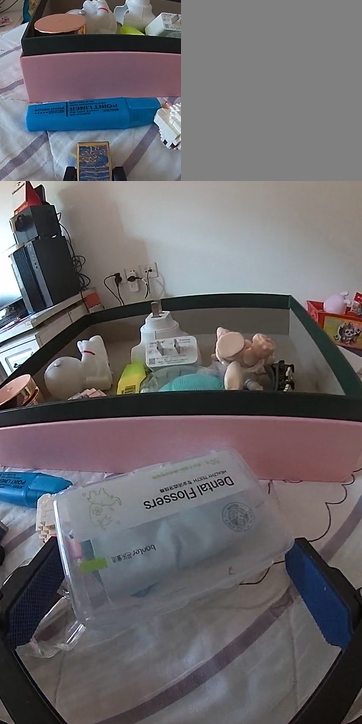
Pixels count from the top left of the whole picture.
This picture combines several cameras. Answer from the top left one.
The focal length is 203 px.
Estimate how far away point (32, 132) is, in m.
0.141
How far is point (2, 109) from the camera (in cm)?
15.5
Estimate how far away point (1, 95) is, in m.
0.167
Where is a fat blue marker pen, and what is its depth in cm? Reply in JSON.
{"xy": [91, 114], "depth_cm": 14.2}
